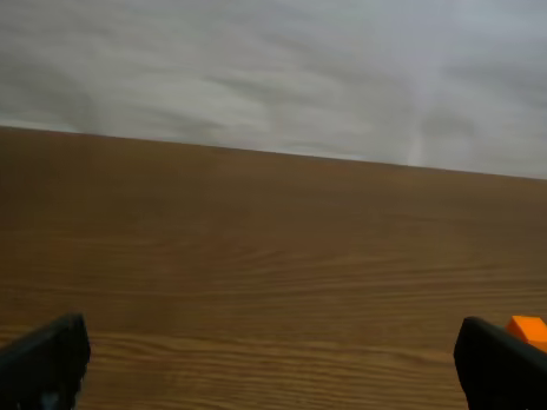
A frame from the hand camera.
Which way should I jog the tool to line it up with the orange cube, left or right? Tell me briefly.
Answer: right
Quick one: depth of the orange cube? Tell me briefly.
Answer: 31.7 centimeters.
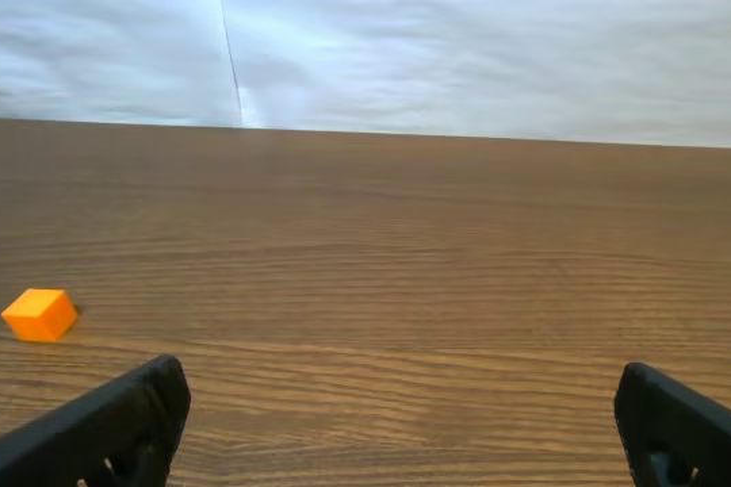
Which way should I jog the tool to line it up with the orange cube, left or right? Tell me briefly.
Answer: left
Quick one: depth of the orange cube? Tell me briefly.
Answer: 30.0 centimeters.
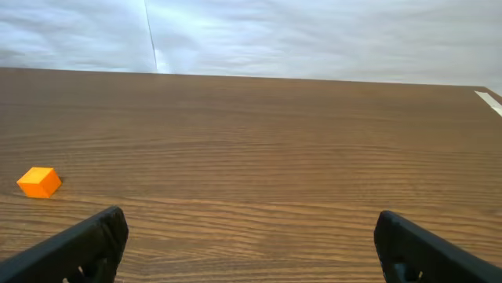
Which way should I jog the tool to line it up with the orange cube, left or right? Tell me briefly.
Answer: left
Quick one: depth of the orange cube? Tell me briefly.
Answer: 30.0 centimeters.
